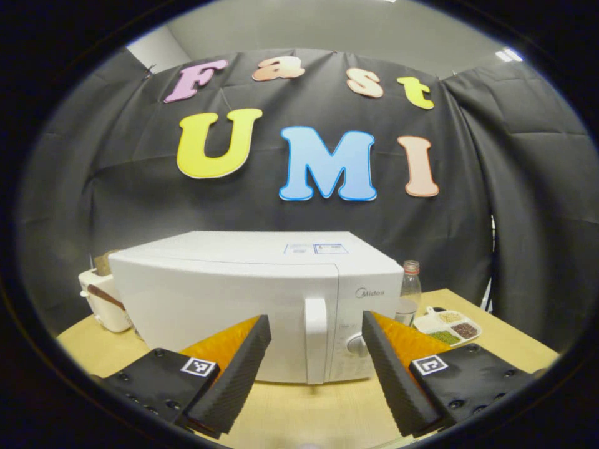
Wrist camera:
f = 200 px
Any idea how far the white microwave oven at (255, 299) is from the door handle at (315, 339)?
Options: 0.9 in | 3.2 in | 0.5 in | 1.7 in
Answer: 3.2 in
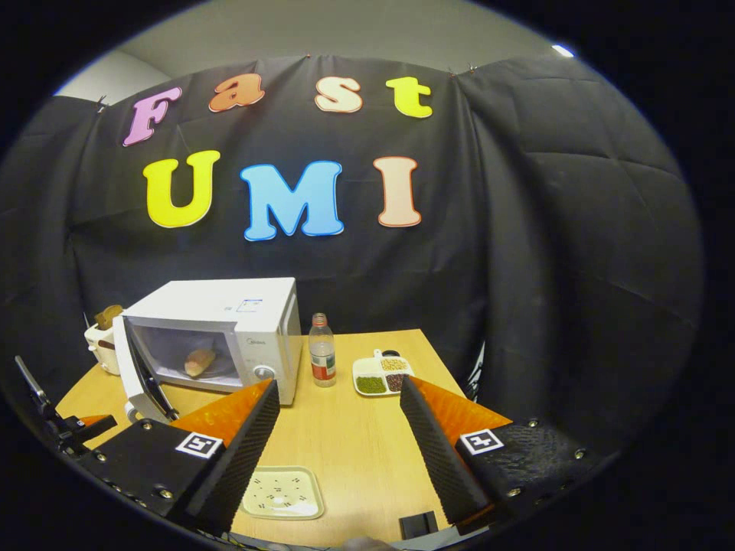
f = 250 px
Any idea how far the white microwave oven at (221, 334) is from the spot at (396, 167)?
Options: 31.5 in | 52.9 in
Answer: 31.5 in
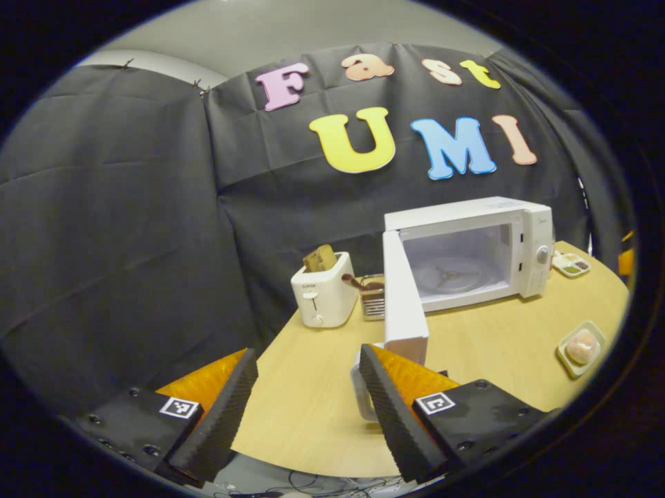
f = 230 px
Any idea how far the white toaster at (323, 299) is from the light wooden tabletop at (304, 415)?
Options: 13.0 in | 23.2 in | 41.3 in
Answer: 13.0 in
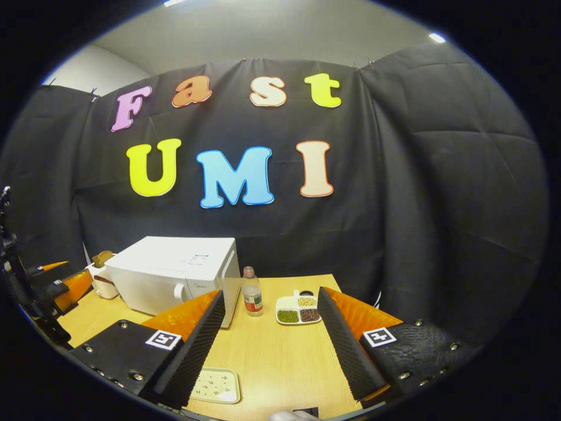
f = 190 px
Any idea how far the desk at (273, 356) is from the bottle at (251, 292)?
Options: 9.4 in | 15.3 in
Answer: 9.4 in
